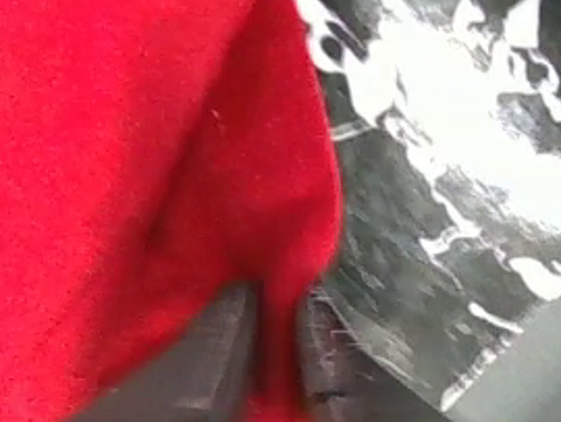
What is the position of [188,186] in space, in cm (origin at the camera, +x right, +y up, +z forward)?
(-1.6, 0.4, 13.9)

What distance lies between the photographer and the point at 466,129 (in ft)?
0.468

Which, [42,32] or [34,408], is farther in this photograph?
[34,408]

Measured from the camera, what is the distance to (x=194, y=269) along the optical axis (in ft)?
0.471

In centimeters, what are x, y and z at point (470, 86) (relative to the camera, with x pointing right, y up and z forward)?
(3.3, 2.2, 14.0)

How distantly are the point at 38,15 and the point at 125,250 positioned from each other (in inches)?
1.63

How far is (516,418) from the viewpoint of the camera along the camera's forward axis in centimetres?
17.8

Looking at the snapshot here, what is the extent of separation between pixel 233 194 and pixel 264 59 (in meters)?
0.023

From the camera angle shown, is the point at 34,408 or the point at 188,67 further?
the point at 34,408

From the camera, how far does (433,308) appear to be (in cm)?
15.3

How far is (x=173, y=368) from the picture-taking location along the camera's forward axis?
0.102m

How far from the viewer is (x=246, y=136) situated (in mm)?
136

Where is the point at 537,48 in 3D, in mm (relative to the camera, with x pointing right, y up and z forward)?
(44, 28, 138)

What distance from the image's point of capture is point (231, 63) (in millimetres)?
134

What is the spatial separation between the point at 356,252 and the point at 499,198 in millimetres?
28

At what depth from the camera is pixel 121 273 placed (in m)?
0.142

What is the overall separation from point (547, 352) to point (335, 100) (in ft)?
0.248

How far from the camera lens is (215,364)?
0.103 m

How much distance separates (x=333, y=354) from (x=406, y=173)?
0.047m

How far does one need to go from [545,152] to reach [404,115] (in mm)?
26
